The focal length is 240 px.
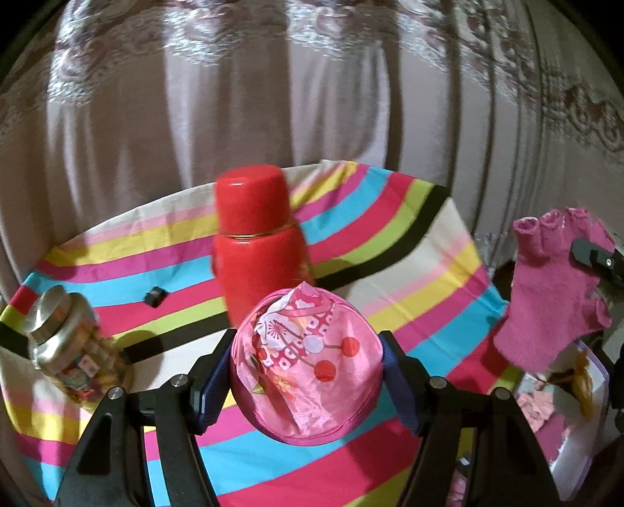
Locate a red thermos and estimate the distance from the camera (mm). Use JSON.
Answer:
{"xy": [256, 241], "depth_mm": 246}

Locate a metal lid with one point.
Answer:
(49, 316)

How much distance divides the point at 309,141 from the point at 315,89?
0.139m

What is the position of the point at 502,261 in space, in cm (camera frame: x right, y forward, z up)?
(136.1, 128.9, 3.2)

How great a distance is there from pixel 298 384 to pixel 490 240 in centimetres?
124.4

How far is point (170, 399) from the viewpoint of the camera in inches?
2.42

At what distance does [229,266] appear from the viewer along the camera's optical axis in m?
0.260

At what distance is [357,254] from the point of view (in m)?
0.508

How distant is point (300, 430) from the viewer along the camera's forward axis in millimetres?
78

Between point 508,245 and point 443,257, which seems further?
point 508,245

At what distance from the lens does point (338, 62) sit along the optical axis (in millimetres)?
394

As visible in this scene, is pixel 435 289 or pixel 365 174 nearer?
pixel 435 289

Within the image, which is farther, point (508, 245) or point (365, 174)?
point (508, 245)

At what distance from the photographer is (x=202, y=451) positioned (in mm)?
194

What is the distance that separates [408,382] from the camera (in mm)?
74

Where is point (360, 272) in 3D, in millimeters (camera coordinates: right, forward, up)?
(102, 465, -12)

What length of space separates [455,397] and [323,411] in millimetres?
49

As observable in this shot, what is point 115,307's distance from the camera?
36.6 cm

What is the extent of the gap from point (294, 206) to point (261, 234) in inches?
13.56

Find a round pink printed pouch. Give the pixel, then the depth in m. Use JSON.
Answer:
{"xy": [306, 363], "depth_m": 0.087}
